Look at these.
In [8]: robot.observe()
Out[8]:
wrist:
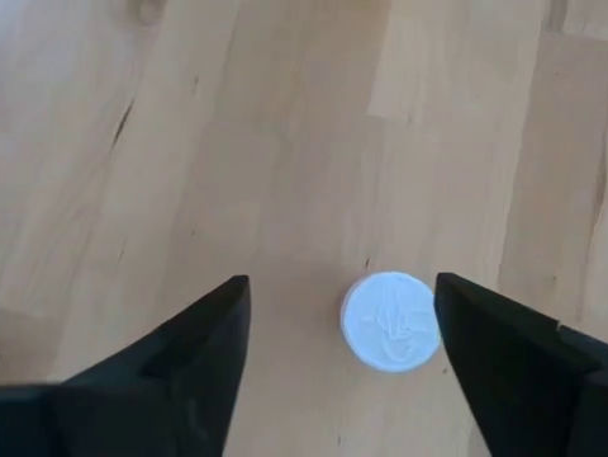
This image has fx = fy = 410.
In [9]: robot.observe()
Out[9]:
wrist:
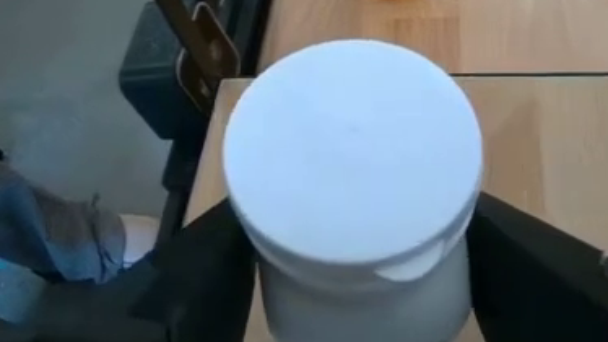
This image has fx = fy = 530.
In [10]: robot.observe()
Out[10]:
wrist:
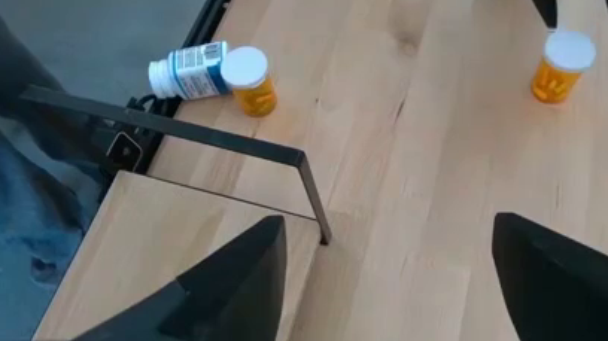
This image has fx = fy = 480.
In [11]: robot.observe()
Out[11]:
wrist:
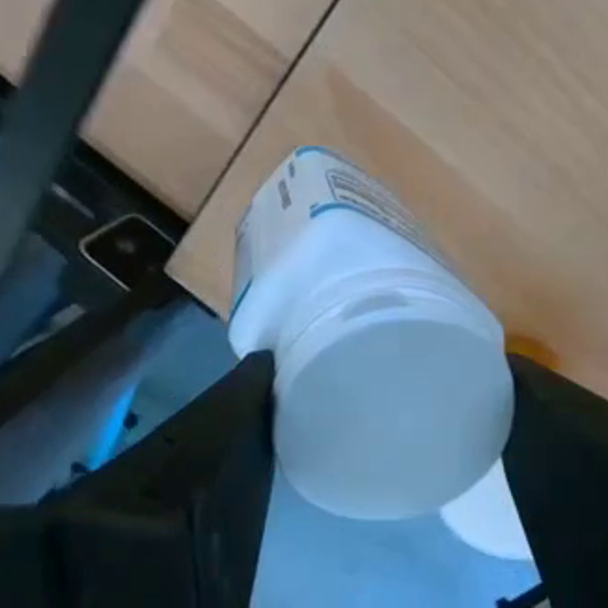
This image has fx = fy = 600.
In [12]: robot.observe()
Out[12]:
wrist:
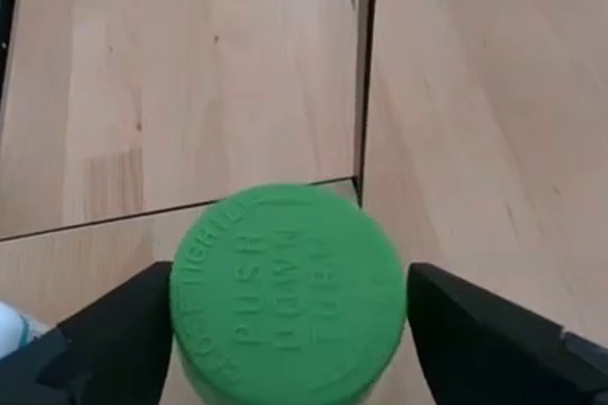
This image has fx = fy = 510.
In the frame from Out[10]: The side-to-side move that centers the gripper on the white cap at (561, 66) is 0.18 m right.
